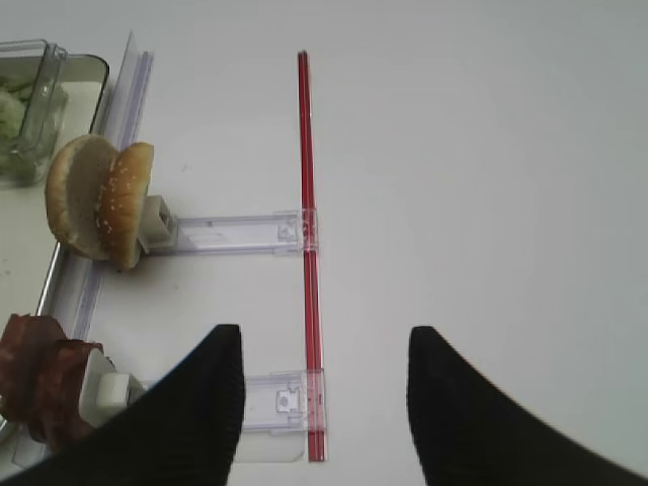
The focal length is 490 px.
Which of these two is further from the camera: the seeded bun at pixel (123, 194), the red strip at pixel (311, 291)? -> red strip
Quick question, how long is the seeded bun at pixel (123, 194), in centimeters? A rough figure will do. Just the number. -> 8
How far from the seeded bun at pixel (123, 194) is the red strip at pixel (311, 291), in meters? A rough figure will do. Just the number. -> 0.15
